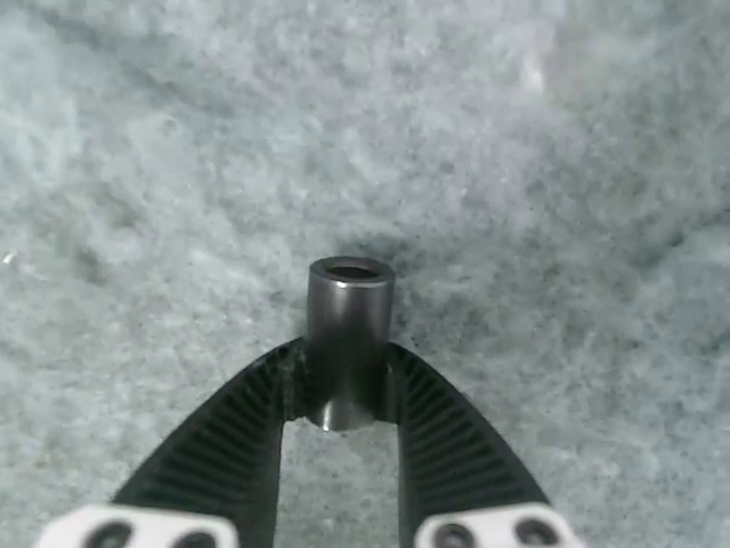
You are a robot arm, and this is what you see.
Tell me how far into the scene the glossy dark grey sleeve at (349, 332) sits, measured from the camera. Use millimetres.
106 mm from the camera.
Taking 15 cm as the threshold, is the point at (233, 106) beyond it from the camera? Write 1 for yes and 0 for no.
0
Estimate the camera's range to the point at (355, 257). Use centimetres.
The camera is 11.8 cm from the point at (355, 257).
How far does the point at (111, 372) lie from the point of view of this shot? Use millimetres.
About 126 mm.
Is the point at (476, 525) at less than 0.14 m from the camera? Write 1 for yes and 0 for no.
1
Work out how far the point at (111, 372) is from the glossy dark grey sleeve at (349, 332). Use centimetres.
Approximately 6.3 cm.
